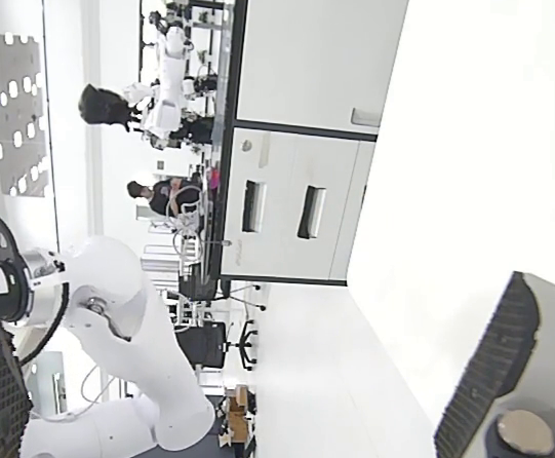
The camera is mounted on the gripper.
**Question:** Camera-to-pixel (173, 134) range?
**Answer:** 2.05 m

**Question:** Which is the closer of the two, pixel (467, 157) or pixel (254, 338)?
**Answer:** pixel (467, 157)

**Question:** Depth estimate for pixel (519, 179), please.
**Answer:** 0.46 m

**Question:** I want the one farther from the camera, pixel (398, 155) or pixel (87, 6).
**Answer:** pixel (87, 6)

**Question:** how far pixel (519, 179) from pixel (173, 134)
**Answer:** 1.75 m

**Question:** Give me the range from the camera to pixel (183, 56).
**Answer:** 1.99 m

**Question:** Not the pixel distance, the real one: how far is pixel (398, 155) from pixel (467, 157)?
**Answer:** 0.18 m

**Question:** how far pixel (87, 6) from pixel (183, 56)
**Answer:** 5.73 m

